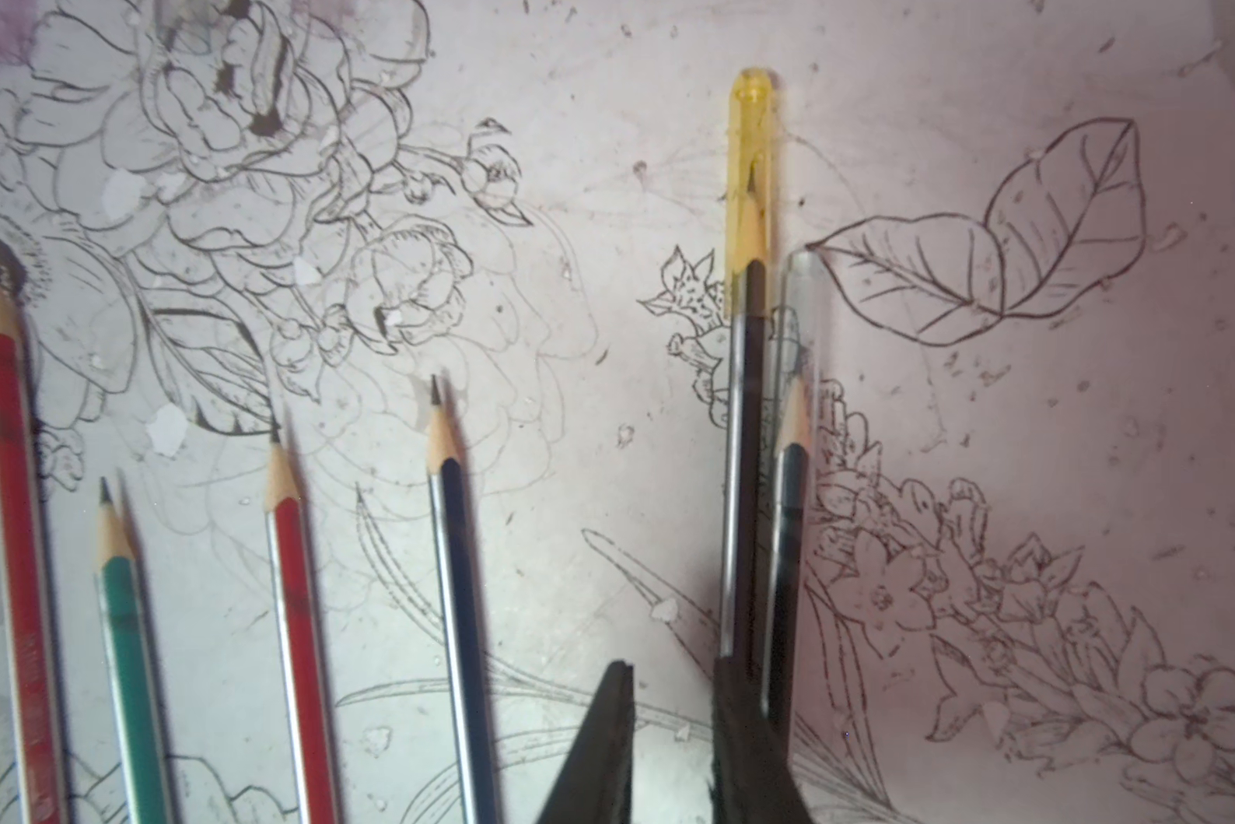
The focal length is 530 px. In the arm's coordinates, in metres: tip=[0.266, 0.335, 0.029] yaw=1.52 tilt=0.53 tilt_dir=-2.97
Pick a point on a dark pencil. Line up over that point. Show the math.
Dark pencil: pixel (446, 471)
Going straight down, the gripper lands at: (683, 648)
Gap right in the image ~ -0.052 m
Gap up in the image ~ 0.035 m
Image right, in the arm's axes = (cos(yaw), sin(yaw)) = (cos(1.52), sin(1.52)) = (0.051, 0.999)
Image up, in the arm's axes = (-sin(yaw), cos(yaw)) = (-0.999, 0.051)
Move = gap right * image right + gap up * image up = -0.052 * (0.051, 0.999) + 0.035 * (-0.999, 0.051) = (-0.038, -0.050) m
New position = tip + move = (0.266, 0.335) + (-0.038, -0.050) = (0.228, 0.285) m
Distance to move = sqrt((-0.038)**2 + (-0.050)**2) = 0.063 m
Already lined up (within 0.02 m)? 0.063 >= 0.02, so no
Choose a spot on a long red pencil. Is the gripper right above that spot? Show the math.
Long red pencil: pixel (286, 510)
Going straight down, the gripper lands at: (683, 648)
Gap right in the image ~ -0.092 m
Gap up in the image ~ 0.026 m
Image right, in the arm's axes = (cos(yaw), sin(yaw)) = (cos(1.52), sin(1.52)) = (0.051, 0.999)
Image up, in the arm's axes = (-sin(yaw), cos(yaw)) = (-0.999, 0.051)
Move = gap right * image right + gap up * image up = -0.092 * (0.051, 0.999) + 0.026 * (-0.999, 0.051) = (-0.031, -0.091) m
New position = tip + move = (0.266, 0.335) + (-0.031, -0.091) = (0.235, 0.244) m
Distance to move = sqrt((-0.031)**2 + (-0.091)**2) = 0.096 m
Lined up (within 0.02 m)? 0.096 >= 0.02, so no
